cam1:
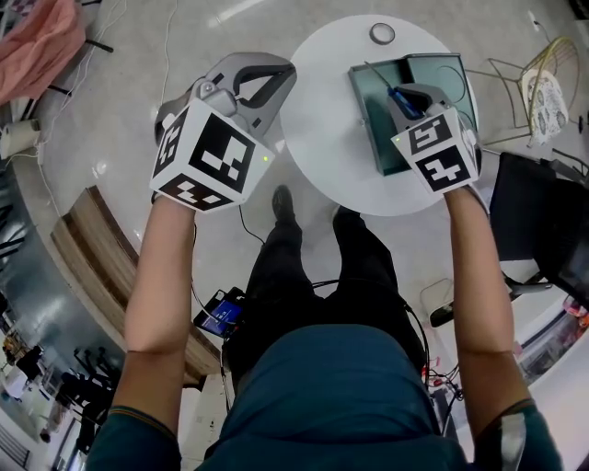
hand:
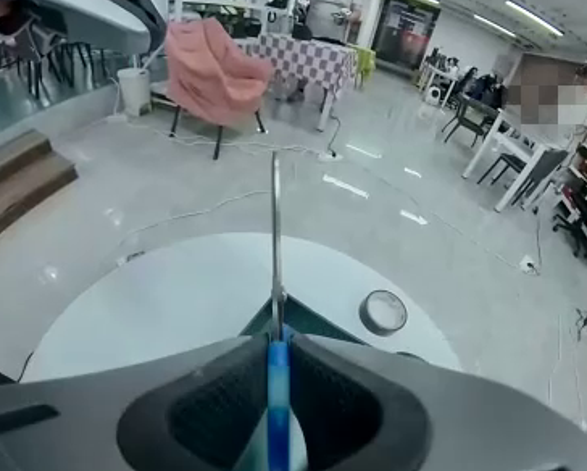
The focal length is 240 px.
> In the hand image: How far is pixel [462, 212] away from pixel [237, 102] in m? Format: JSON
{"answer_m": 2.90}
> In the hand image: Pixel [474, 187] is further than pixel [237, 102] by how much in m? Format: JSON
{"answer_m": 1.09}
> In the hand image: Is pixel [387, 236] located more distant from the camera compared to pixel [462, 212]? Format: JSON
{"answer": false}
